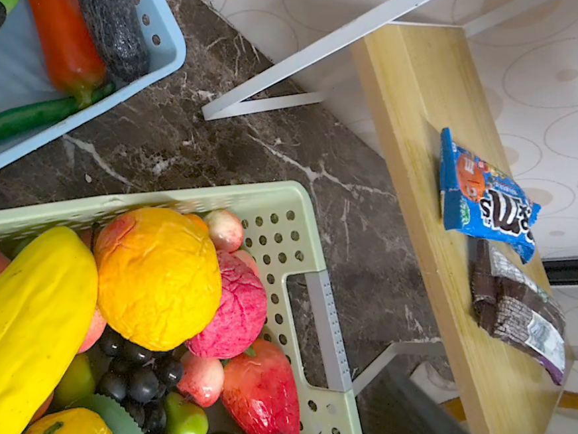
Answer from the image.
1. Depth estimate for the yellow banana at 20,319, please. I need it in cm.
18.0 cm.
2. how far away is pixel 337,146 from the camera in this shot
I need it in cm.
57.0 cm.
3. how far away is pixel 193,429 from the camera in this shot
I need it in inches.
12.2 in.
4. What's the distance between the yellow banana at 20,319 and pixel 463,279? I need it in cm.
27.6 cm.
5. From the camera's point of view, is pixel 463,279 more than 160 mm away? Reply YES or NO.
YES.
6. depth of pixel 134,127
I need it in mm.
340 mm.
